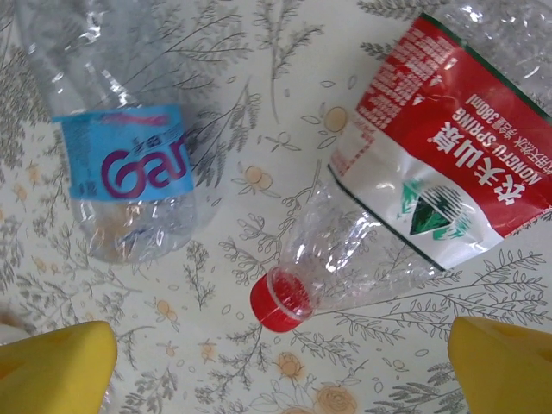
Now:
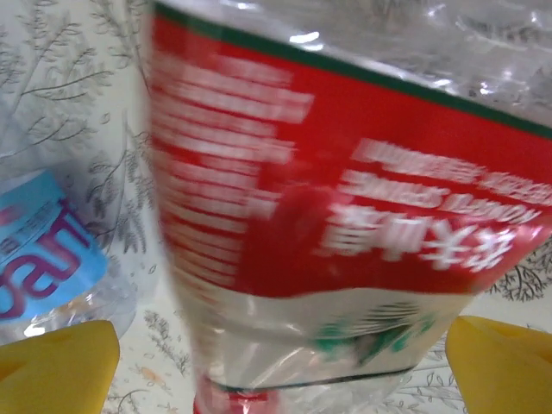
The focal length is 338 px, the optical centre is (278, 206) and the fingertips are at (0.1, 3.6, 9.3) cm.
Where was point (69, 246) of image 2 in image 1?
[183, 157]
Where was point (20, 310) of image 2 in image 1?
[137, 193]
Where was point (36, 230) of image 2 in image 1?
[172, 137]
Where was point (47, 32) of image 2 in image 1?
[213, 16]
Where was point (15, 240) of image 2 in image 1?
[159, 139]
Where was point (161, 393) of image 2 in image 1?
[168, 330]
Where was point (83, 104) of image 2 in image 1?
[217, 67]
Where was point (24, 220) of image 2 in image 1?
[168, 127]
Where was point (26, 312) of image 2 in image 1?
[141, 195]
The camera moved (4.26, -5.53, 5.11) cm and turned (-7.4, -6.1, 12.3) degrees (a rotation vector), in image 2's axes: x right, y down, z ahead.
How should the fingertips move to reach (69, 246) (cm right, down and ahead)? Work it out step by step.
In image 1: (183, 157)
Lens distortion: small
Without the rotation = (183, 157) rotated by (7.4, 6.1, -12.3) degrees = (206, 131)
Shift in x = 206 - 69 = 137 px
Pixels from centre = 206 - 278 = -72 px
Depth = (focal length * move right - pixels from centre * move ahead) / shift = (338 * 4.26 - (-72) * 5.11) / 137 = (1439.88 - (-367.92)) / 137 = 1807.8 / 137 = 13.2 cm
Right of the camera = (x - centre x) * depth / focal length = (69 - 278) * 13.2 / 338 = -8.2 cm
Down from the camera = (y - centre y) * depth / focal length = (246 - 206) * 13.2 / 338 = 1.6 cm
Offset = (right, down, depth) - fingertips = (-8.2, 1.6, 13.2) - (0.1, 3.6, 9.3) = (-8.3, -2.0, 3.9) cm
Would closing now pinch that exact spot? no
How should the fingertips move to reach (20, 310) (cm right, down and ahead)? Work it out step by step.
In image 1: (137, 193)
Lens distortion: small
Without the rotation = (137, 193) rotated by (7.4, 6.1, -12.3) degrees = (172, 176)
Shift in x = 172 - 20 = 152 px
Pixels from centre = 172 - 278 = -106 px
Depth = (focal length * move right - pixels from centre * move ahead) / shift = (338 * 4.26 - (-106) * 5.11) / 152 = (1439.88 - (-541.66)) / 152 = 1981.54 / 152 = 13.0 cm
Right of the camera: about -10.1 cm
Down from the camera: about 4.1 cm
Offset = (right, down, depth) - fingertips = (-10.1, 4.1, 13.0) - (0.1, 3.6, 9.3) = (-10.2, 0.5, 3.7) cm
Would closing now pinch that exact spot? no
